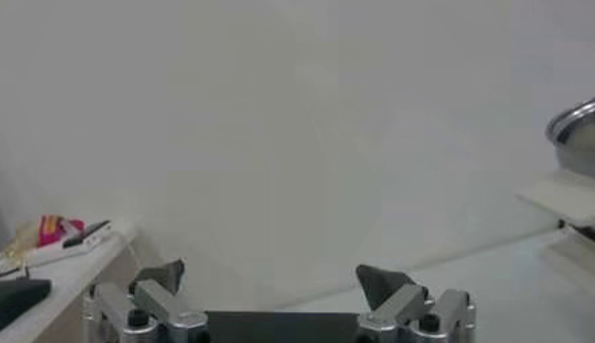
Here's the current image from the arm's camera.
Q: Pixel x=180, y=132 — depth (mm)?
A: 661
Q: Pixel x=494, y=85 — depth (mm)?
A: 643
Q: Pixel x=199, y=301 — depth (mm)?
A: 713
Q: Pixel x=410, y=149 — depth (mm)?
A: 663
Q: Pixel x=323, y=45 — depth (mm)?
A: 634
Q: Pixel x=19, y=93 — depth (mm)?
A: 653
